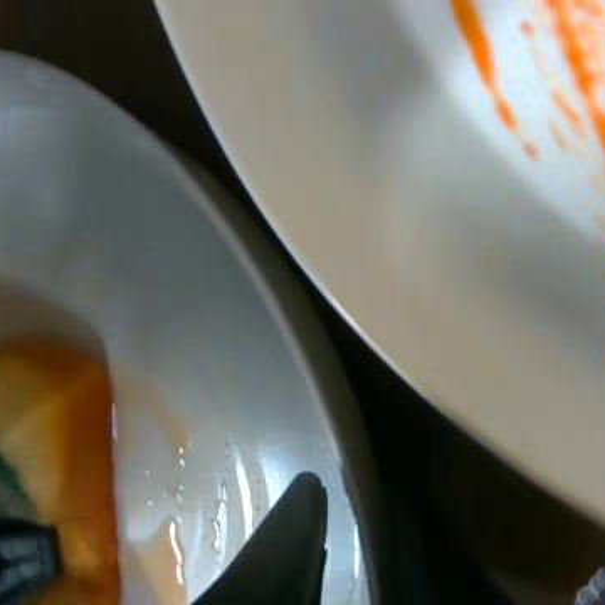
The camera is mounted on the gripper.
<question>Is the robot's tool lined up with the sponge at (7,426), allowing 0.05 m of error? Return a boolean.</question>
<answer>False</answer>
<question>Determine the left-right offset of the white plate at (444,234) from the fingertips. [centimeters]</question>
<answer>Right 1.2 cm.</answer>
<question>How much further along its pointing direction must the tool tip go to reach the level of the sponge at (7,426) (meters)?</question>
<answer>0.026 m.</answer>
